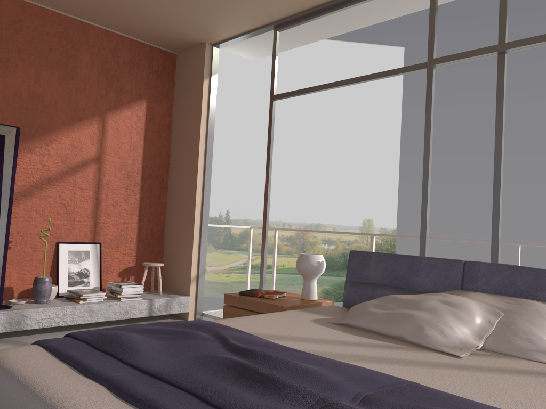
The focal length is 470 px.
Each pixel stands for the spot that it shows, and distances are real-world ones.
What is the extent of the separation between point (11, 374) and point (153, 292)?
3.90 meters

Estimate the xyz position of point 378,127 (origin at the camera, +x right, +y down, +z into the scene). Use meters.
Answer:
(5.16, -3.80, 23.18)

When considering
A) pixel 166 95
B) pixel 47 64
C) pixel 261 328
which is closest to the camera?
pixel 261 328

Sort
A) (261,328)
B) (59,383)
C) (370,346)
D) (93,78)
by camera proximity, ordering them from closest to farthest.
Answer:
(59,383)
(370,346)
(261,328)
(93,78)

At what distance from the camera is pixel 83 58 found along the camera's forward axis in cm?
497

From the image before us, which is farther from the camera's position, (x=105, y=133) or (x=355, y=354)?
(x=105, y=133)

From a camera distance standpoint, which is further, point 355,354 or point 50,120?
point 50,120

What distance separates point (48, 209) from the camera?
4733 mm

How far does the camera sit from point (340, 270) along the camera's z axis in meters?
22.7

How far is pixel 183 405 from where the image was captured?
1326mm

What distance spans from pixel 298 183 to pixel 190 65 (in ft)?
56.4

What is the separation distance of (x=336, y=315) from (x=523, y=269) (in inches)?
43.2

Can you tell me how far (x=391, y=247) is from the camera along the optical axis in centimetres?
2299

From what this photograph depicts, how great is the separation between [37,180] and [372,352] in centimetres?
388

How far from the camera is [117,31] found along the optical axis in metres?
5.24

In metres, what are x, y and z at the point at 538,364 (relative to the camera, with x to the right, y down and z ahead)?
(1.14, 0.69, 2.03)

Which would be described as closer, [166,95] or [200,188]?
[200,188]

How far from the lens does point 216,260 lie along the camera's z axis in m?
22.1

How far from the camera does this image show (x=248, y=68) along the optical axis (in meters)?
22.6

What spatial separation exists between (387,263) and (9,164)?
3.28m

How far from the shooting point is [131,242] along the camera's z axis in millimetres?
5390

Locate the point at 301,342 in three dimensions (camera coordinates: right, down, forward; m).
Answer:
(0.13, 0.64, 2.20)

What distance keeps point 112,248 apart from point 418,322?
383 centimetres
